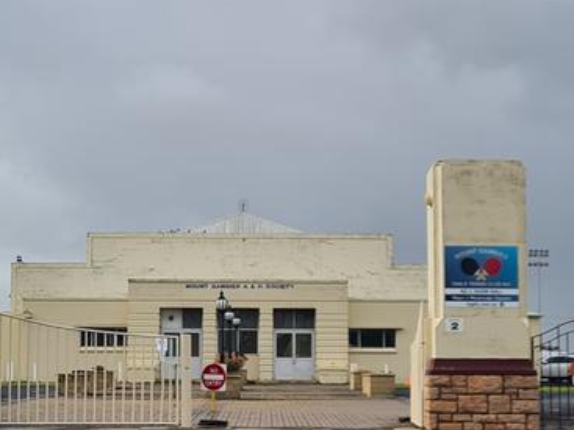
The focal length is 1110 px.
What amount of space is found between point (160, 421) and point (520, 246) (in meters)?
7.94

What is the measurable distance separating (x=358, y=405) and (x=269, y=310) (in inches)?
829

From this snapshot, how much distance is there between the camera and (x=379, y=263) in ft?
195

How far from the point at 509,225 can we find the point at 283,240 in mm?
38617

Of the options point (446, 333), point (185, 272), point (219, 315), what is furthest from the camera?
point (185, 272)

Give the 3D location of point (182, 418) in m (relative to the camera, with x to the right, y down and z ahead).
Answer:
(-2.00, 3.88, 21.02)

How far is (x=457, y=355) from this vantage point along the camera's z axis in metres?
20.4

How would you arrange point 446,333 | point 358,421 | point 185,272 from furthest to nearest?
point 185,272, point 358,421, point 446,333

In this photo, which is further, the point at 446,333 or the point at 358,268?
the point at 358,268

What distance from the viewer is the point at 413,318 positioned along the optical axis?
56.1 m

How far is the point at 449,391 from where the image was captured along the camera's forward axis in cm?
2033

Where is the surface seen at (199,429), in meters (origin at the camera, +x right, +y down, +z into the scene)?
(-1.62, 3.98, 20.45)

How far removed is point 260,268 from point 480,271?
1491 inches

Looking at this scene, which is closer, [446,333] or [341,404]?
[446,333]

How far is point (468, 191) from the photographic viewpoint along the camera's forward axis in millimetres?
20722

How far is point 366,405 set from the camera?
34.1 meters

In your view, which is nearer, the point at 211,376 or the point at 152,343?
the point at 211,376

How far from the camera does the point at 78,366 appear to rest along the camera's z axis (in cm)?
4722

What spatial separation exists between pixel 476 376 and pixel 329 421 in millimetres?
5942

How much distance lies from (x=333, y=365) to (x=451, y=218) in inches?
1364

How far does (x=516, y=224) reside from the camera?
67.9 ft

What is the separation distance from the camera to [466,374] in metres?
20.3

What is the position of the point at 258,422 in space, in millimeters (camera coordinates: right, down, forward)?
(-621, 4598, 24405)
